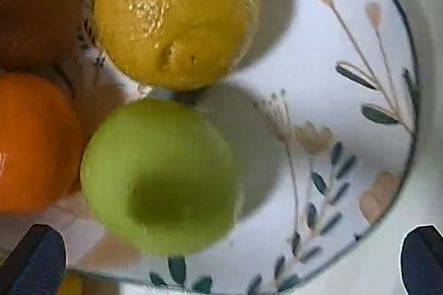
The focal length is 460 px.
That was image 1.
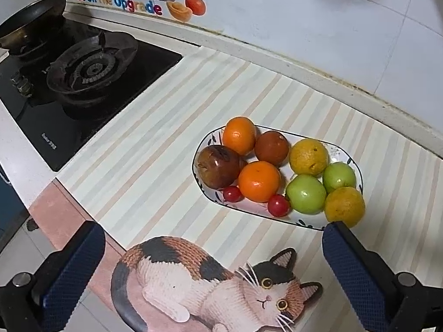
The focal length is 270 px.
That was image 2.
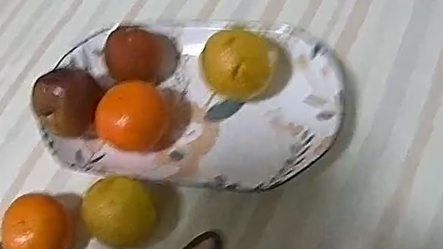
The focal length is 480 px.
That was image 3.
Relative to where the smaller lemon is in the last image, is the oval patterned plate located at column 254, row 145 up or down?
up
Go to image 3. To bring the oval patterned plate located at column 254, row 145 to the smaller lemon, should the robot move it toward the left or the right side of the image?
left
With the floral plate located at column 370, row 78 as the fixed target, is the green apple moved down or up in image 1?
up
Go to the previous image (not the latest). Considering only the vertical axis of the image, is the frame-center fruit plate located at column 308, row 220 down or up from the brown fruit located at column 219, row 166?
down
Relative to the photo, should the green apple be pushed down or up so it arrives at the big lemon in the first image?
up
